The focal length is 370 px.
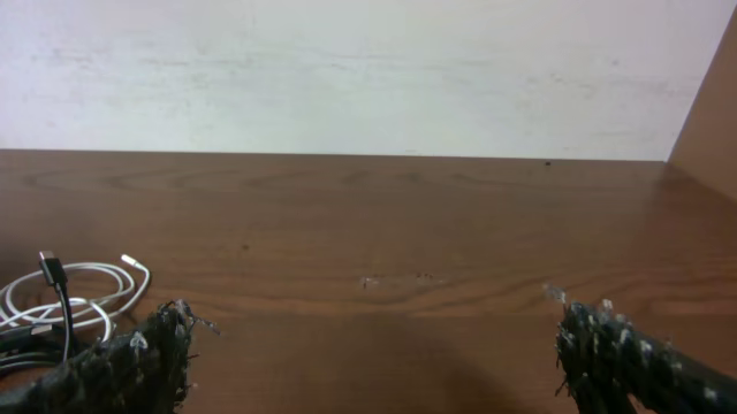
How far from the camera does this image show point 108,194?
480mm

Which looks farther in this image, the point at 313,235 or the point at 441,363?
the point at 313,235

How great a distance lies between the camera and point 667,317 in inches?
13.14

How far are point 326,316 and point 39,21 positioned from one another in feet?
1.871

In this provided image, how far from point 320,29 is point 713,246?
1.849ft

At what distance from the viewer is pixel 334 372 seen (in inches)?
10.82

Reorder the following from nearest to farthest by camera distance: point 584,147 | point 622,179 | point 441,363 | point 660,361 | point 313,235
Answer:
point 660,361 → point 441,363 → point 313,235 → point 622,179 → point 584,147

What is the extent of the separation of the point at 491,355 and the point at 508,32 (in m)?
0.453

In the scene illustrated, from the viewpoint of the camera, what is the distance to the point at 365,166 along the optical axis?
1.927 feet

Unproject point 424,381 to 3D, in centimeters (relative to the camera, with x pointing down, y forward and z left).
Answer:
(12.8, 27.1, -4.3)

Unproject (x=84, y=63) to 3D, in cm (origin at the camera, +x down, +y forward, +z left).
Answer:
(-20.5, 53.4, 40.5)

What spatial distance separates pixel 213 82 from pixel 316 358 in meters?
0.444

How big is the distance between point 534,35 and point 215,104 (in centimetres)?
48.4

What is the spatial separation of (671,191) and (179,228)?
687mm

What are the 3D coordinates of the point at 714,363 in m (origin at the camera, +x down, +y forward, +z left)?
(0.126, 0.294, -0.277)

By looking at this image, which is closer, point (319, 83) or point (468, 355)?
point (468, 355)

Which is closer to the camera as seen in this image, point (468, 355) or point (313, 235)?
point (468, 355)

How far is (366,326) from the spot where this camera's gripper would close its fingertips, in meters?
0.229

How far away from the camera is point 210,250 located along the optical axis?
1.288ft

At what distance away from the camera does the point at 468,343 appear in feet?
0.992

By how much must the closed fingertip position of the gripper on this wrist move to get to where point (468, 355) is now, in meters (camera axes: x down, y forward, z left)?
(0.083, 0.197, -0.081)

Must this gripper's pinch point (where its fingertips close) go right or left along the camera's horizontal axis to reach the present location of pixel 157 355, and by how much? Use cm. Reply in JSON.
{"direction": "left", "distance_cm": 4.6}

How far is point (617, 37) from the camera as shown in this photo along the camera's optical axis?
543mm

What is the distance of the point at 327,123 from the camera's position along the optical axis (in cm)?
59.1

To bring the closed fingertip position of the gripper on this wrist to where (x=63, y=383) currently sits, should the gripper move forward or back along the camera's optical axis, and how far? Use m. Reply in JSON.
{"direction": "back", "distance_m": 0.033}

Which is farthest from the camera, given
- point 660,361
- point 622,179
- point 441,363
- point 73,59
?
point 622,179

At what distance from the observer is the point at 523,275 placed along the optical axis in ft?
1.239
